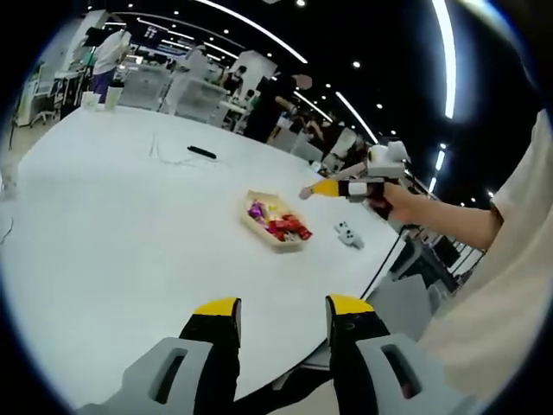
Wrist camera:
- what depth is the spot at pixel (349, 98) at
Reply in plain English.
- That's 166.0 inches.
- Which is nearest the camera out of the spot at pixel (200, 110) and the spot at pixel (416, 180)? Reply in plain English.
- It's the spot at pixel (200, 110).
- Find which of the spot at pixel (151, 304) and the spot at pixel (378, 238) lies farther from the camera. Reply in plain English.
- The spot at pixel (378, 238) is farther.
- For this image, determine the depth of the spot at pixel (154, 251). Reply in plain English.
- It's about 9.5 inches away.
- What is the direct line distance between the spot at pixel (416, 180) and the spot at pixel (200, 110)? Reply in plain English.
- About 229.5 inches apart.
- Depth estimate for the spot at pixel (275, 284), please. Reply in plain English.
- Around 13.2 inches.
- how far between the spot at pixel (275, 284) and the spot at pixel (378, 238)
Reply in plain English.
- About 35.7 inches.
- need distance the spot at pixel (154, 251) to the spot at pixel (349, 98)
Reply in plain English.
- Around 220.7 inches.
